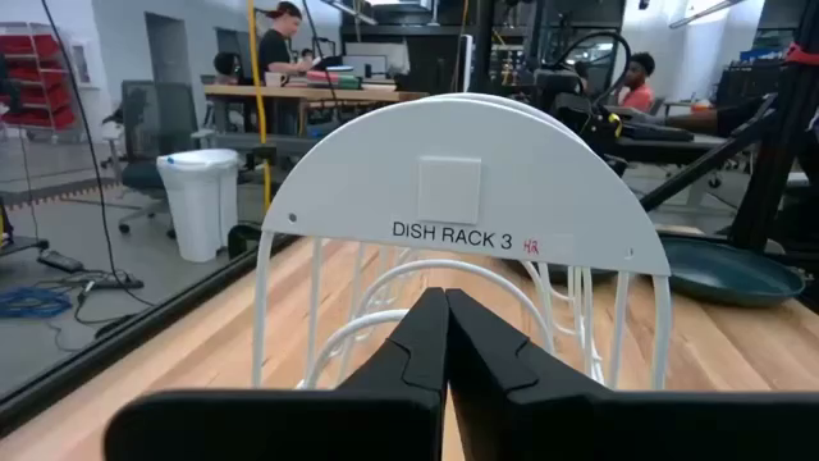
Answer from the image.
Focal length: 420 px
1. How far should I advance the hand so its fingertips are level with the rack @ x=447, y=204 in centimeters?
4.0 cm
2. up or down in the cam view to aim at the rack @ x=447, y=204
up
